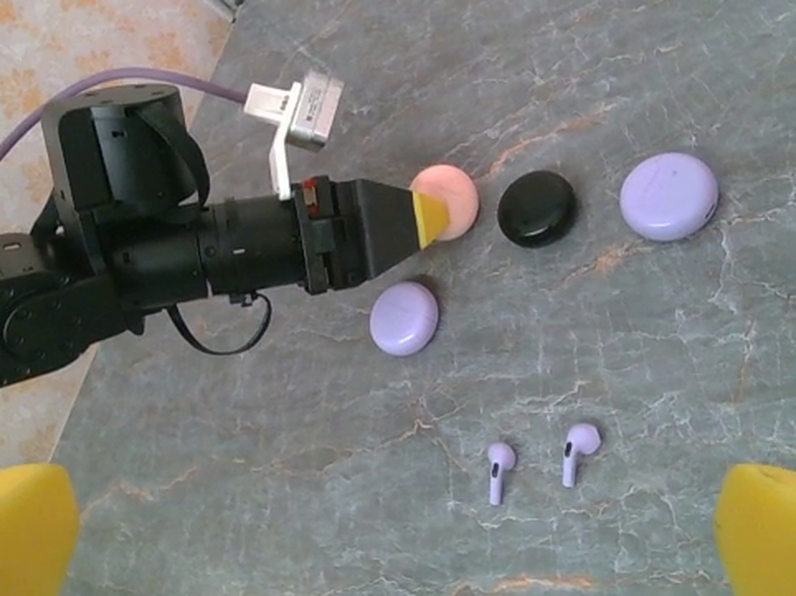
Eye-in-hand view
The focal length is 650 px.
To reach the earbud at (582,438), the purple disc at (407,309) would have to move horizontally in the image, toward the right.
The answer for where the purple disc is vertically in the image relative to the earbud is up.
